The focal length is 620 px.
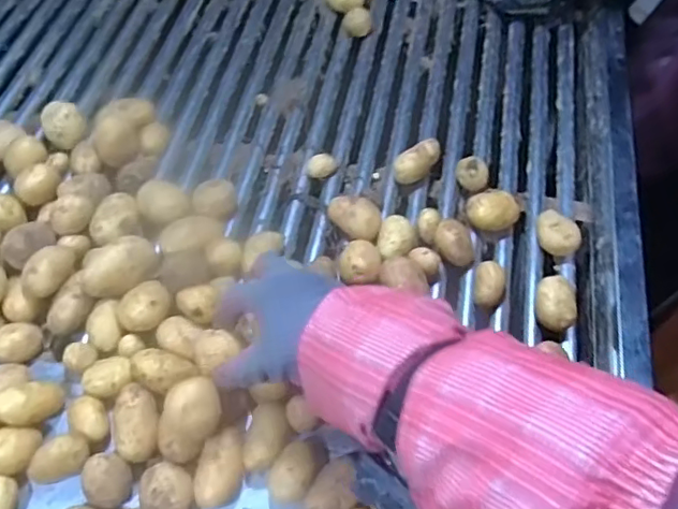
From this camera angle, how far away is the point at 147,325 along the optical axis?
53.1 centimetres

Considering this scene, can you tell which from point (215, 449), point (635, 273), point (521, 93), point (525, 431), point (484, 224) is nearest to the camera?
point (525, 431)

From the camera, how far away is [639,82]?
784mm

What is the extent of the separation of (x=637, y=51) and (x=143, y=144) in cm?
60.9

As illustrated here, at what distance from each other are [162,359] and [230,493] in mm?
119

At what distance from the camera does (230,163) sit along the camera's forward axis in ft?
2.207

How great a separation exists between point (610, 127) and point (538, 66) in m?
0.164

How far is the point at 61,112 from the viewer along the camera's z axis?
2.133 feet

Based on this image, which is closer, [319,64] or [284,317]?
[284,317]

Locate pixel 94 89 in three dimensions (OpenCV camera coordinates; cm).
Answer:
(-29.2, -19.7, 72.8)

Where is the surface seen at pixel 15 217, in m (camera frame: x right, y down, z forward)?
(-0.304, -0.035, 0.571)

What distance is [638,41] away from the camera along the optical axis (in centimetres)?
76.7

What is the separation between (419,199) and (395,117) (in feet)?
0.388

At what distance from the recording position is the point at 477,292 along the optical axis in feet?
1.880

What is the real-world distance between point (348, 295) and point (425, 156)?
26.8 centimetres

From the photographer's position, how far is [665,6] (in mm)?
733

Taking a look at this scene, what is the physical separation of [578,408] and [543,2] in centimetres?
61.5

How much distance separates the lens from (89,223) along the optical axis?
0.581 m

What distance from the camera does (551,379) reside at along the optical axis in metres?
0.304

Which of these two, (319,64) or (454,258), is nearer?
(454,258)

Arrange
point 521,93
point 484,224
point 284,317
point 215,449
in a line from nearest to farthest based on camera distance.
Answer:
1. point 284,317
2. point 215,449
3. point 484,224
4. point 521,93

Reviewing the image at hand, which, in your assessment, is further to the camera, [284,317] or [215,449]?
[215,449]

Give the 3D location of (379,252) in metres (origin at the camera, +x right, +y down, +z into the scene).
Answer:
(0.039, -0.002, 0.592)
